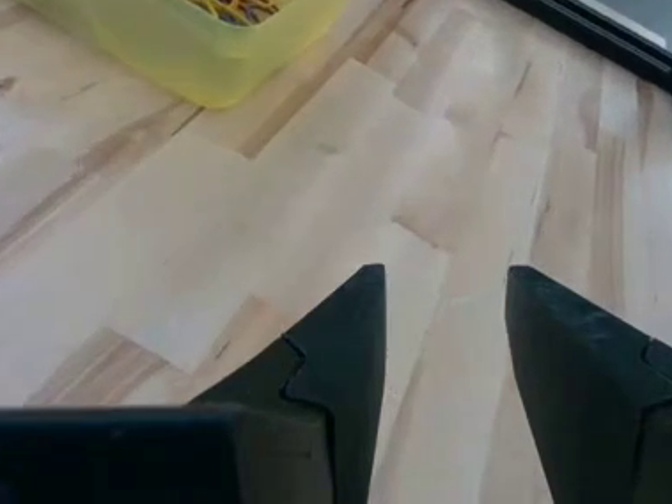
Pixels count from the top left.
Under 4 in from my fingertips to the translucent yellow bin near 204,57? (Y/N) N.
